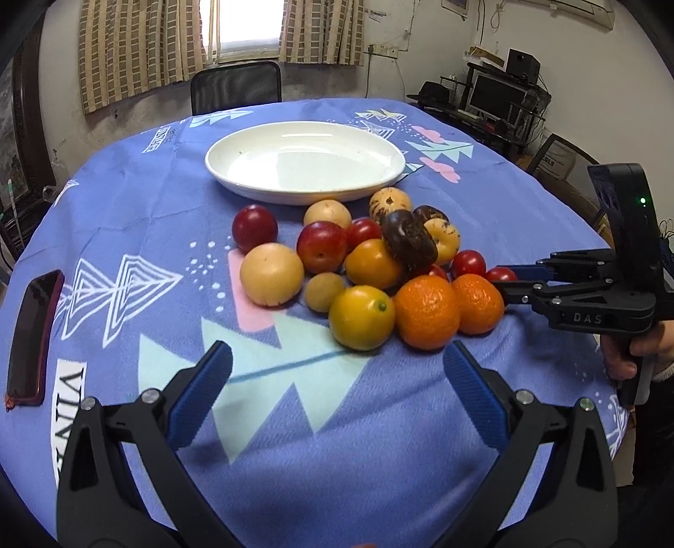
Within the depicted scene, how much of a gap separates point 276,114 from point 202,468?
2.040 feet

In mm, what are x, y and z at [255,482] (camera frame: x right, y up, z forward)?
(-42, -110, 94)

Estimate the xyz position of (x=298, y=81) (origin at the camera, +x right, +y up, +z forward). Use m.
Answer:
(-0.221, 1.051, 1.172)

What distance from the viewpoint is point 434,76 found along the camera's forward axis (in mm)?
1350

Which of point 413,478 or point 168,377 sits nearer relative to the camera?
point 413,478

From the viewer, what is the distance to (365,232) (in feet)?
0.683

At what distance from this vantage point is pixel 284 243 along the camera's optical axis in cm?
22.4

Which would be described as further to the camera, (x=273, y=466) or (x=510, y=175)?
(x=510, y=175)

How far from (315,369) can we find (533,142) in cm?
182.1

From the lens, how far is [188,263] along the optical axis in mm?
198

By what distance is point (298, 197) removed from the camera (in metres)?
0.223

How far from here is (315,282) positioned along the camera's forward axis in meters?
0.171

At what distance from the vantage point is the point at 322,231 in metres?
0.184

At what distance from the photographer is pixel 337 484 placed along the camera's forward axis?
0.098m

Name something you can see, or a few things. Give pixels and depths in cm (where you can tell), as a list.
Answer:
- empty white oval plate [303,159]: 33.7 cm
- monitor [494,95]: 120.3 cm
- blue patterned tablecloth [337,442]: 11.5 cm
- black chair [235,86]: 89.7 cm
- dark phone [31,337]

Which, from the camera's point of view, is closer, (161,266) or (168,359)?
(168,359)

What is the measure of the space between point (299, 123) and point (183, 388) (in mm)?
426

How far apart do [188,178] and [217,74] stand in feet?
3.203
